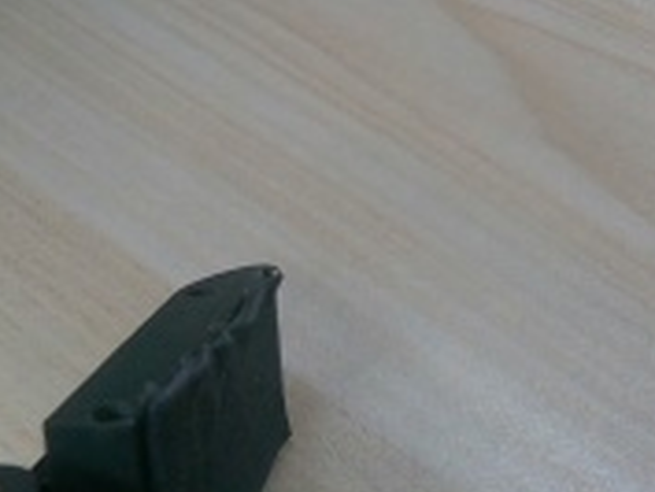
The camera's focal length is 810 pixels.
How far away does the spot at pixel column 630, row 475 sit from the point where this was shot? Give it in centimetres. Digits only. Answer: 9.8
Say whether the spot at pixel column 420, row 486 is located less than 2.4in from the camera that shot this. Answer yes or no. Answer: No
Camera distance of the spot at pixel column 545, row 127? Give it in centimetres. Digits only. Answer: 12.9
